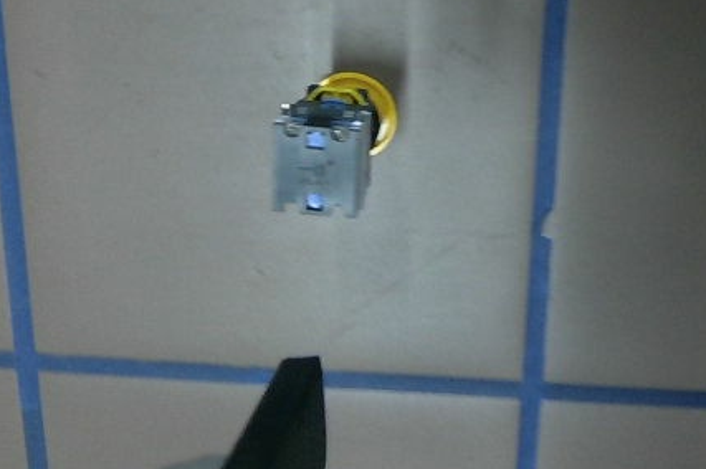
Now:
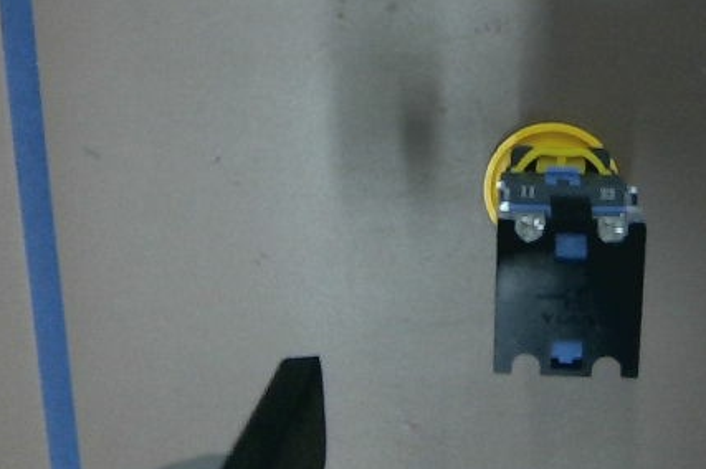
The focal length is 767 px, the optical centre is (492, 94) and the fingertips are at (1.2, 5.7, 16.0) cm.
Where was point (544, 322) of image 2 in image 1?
[301, 183]
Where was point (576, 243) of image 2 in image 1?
[320, 139]
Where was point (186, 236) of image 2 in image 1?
[105, 136]
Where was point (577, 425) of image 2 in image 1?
[369, 272]
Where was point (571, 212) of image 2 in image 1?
[319, 122]
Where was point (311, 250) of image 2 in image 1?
[191, 148]
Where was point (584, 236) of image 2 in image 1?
[325, 136]
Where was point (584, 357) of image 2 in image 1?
[325, 204]
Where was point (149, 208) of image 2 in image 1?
[80, 115]
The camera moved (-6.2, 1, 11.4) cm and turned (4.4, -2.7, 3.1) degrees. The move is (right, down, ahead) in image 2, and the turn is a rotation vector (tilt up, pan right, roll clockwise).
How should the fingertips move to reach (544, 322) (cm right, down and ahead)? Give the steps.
In image 1: (301, 183)
Lens distortion: small
Without the rotation = (301, 183) rotated by (-4.4, 2.7, -3.1) degrees = (344, 251)
Parallax in x = 344 − 544 = -200 px
Pixels from centre = 344 − 492 = -148 px
Depth = (focal length × move right − pixels from centre × move ahead) ÷ parallax = (767 × (-6.2) − (-148) × 11.4) ÷ (-200) = (-4755.4 − (-1687.2)) ÷ (-200) = -3068.2 ÷ (-200) = 15.3 cm
Right of the camera = (x − centre x) × depth ÷ focal length = (544 − 492) × 15.3 ÷ 767 = 1.0 cm
Down from the camera = (y − centre y) × depth ÷ focal length = (322 − 94) × 15.3 ÷ 767 = 4.5 cm
Offset = (right, down, depth) − fingertips = (1.0, 4.5, 15.3) − (1.2, 5.7, 16.0) = (-0.2, -1.2, -0.7) cm
Between the fingers? maybe
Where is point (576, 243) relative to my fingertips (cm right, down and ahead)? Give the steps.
In image 1: (320, 139)
Lens distortion: small
Without the rotation = (320, 139) rotated by (-4.4, 2.7, -3.1) degrees = (361, 206)
Parallax in x = 361 − 576 = -215 px
Pixels from centre = 361 − 492 = -131 px
Depth = (focal length × move right − pixels from centre × move ahead) ÷ parallax = (767 × (-6.2) − (-131) × 11.4) ÷ (-215) = (-4755.4 − (-1493.4)) ÷ (-215) = -3262 ÷ (-215) = 15.2 cm
Right of the camera = (x − centre x) × depth ÷ focal length = (576 − 492) × 15.2 ÷ 767 = 1.7 cm
Down from the camera = (y − centre y) × depth ÷ focal length = (243 − 94) × 15.2 ÷ 767 = 3.0 cm
Offset = (right, down, depth) − fingertips = (1.7, 3.0, 15.2) − (1.2, 5.7, 16.0) = (0.5, -2.7, -0.8) cm
Between the fingers? no
